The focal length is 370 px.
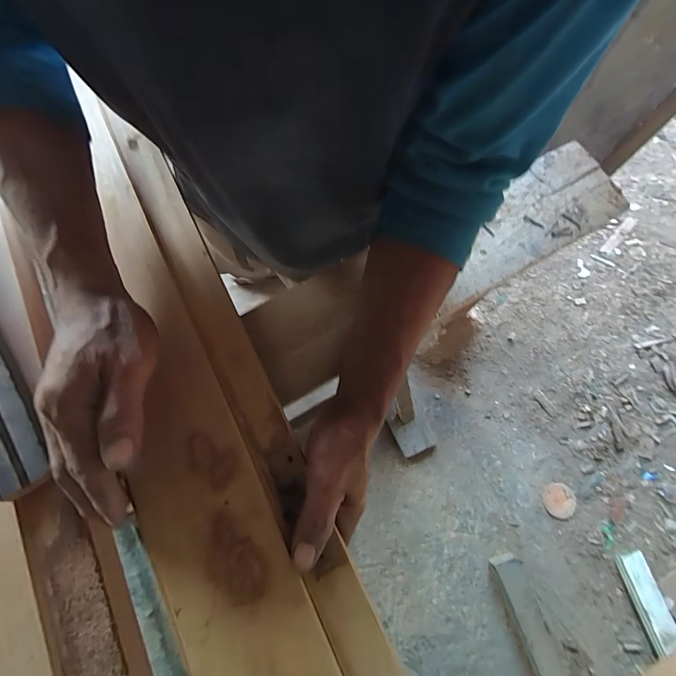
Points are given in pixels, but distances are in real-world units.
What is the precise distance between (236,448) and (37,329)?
0.713 feet

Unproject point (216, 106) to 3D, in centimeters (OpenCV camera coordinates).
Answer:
(-10.9, -20.7, 33.3)

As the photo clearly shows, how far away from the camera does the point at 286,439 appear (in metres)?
0.314

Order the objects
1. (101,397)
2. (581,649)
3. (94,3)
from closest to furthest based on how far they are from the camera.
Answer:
(101,397), (94,3), (581,649)

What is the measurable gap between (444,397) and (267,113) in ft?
3.366

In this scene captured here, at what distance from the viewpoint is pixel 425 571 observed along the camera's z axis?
3.488ft

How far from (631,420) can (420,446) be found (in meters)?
0.675

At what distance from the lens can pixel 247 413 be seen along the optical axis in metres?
0.313

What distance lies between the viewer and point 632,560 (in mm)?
1066

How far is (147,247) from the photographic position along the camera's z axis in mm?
350

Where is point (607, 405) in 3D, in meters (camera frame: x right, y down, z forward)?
(0.858, 0.215, 1.152)

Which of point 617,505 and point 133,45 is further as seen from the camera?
point 617,505

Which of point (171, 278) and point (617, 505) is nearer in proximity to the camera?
point (171, 278)

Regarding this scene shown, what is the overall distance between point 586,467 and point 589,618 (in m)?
0.427

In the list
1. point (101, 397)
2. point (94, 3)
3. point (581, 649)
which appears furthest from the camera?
point (581, 649)

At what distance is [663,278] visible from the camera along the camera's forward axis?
1.252m

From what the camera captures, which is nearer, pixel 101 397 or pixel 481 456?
pixel 101 397

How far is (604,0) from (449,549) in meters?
1.225

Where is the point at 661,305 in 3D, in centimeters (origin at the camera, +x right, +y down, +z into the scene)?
(114.9, -11.6, 128.1)

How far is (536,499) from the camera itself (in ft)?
3.682

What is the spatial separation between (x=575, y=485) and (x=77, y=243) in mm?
1372

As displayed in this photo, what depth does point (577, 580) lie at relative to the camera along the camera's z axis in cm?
108.3

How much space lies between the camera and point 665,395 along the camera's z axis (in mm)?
1169
